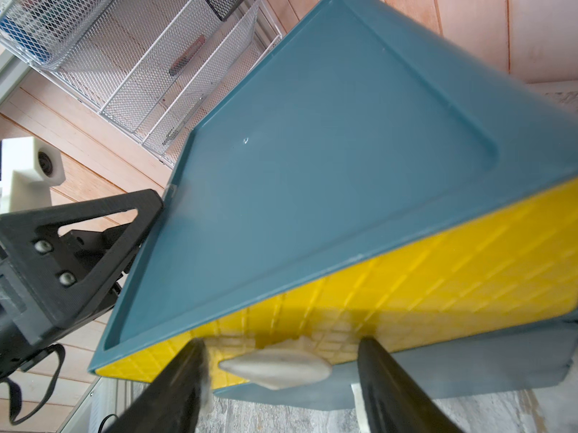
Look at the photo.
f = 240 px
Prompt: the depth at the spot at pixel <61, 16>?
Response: 29.6 centimetres

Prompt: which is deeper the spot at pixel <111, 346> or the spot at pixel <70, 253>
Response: the spot at pixel <70, 253>

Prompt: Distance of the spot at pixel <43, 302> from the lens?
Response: 12.3 centimetres

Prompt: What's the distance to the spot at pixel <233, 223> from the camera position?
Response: 11.1 centimetres

